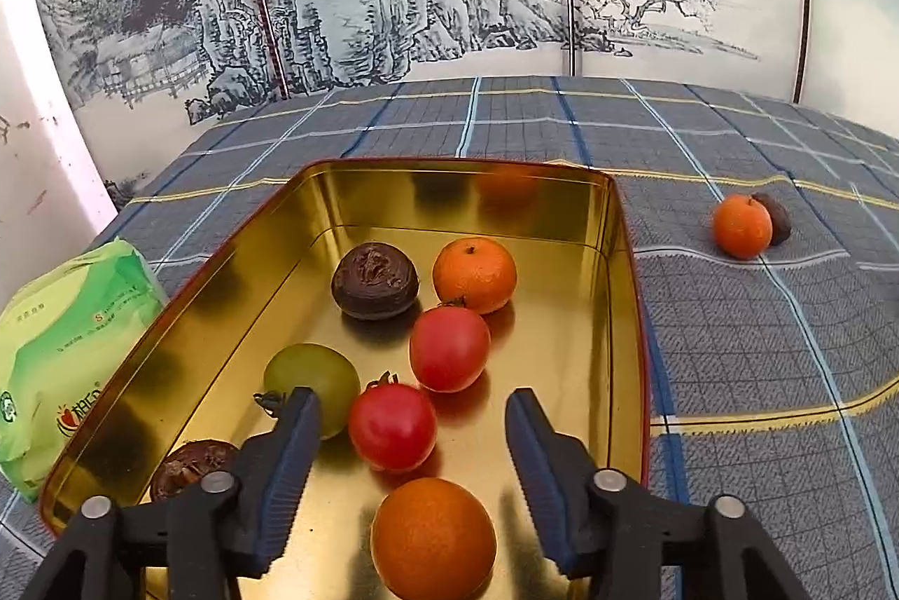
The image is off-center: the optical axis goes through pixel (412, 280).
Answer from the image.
Input: Estimate the offset from the camera to the green plastic packet in metres, expressed along x right, y down, z forward.
Output: [-0.157, 0.017, 0.152]
